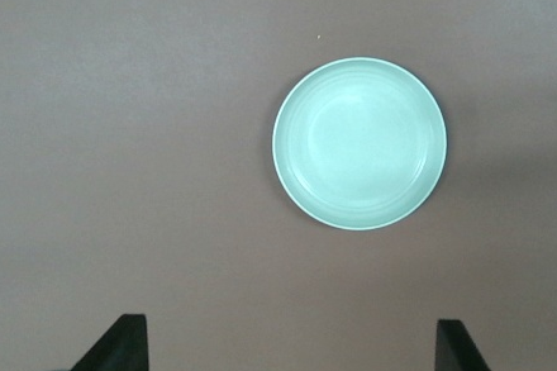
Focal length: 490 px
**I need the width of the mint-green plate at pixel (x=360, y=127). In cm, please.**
About 18.4 cm, judging by the image.

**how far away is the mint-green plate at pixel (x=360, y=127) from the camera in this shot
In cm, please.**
Estimated at 53.7 cm.

